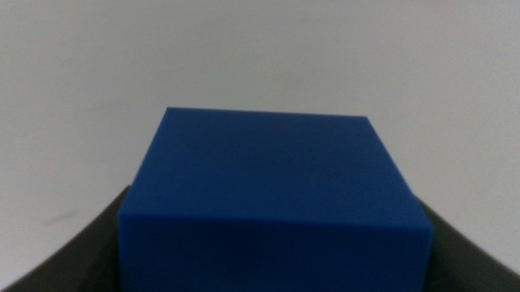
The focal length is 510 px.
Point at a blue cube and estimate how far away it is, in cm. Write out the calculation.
Position in the image: (271, 207)
Edge pixels: (126, 200), (416, 200)
Apparent span = 416 - 126 = 290 px
True span: about 5.2 cm
Distance from the camera = focal length * true span / apparent span = 510 * 5.2 / 290 = 9.1 cm
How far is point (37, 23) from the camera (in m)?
0.212
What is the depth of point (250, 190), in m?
0.095
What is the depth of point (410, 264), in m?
0.088
